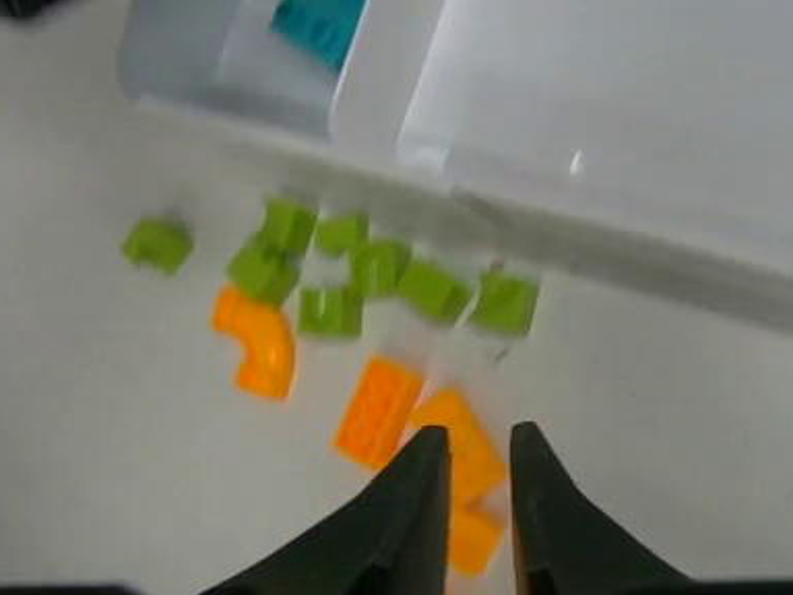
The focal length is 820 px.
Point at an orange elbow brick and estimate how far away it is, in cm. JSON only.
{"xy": [478, 470], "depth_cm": 23.5}
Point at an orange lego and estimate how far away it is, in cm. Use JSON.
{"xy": [259, 325], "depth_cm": 27.1}
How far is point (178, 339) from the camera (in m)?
0.29
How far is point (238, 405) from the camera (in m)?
0.28
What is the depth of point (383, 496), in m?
0.11
